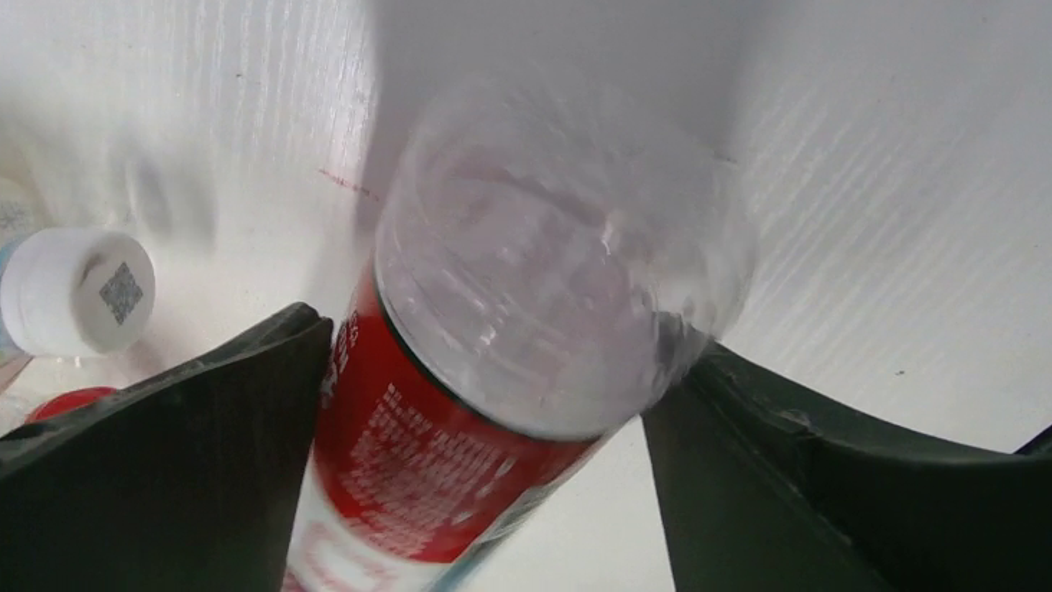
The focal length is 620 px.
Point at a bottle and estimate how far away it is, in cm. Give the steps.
Pixel: (548, 296)
Edges: (354, 298), (648, 406)
Apparent span = √((648 - 354)² + (406 - 298)²) = 313 px
Physical span ≈ 5.7 cm
Depth = focal length × physical span / apparent span = 620 × 5.7 / 313 = 11.3 cm
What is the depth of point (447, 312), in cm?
10.3
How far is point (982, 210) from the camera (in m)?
0.146
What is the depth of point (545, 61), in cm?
13.8
